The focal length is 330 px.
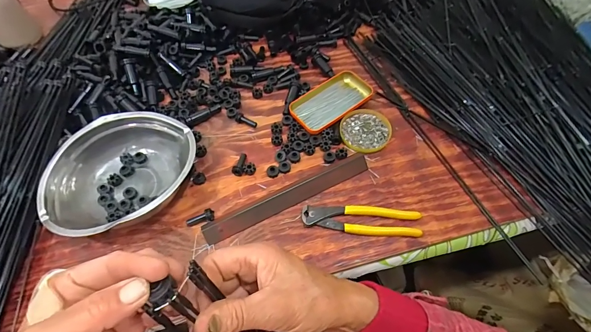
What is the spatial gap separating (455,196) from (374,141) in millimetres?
148

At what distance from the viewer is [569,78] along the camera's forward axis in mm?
535

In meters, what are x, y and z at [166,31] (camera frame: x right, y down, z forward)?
(-0.251, -0.262, 0.634)

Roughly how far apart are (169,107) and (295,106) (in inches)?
9.00

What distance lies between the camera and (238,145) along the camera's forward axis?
555 mm

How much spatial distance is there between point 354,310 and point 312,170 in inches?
11.25

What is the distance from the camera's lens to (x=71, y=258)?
0.458 m

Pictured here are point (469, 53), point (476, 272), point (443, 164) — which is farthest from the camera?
point (476, 272)

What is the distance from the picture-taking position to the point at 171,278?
0.213 metres

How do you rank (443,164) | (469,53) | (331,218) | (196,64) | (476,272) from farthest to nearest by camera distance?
1. (476,272)
2. (196,64)
3. (469,53)
4. (443,164)
5. (331,218)

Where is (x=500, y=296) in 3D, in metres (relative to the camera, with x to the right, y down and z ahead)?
(0.573, 0.365, 0.911)

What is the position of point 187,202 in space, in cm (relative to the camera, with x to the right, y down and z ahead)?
(-16.5, 5.5, 49.7)

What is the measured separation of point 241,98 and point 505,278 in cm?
85.9

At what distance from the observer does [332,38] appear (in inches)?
26.60

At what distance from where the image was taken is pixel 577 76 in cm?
53.4

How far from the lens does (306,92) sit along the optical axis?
59.3cm

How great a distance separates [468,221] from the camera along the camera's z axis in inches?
18.44

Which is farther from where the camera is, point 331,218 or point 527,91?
point 527,91

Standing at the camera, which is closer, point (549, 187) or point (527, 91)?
point (549, 187)

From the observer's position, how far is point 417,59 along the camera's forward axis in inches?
23.86

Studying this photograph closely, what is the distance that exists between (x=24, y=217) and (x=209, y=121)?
30.2 centimetres

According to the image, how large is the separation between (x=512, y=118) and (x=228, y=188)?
1.543 ft
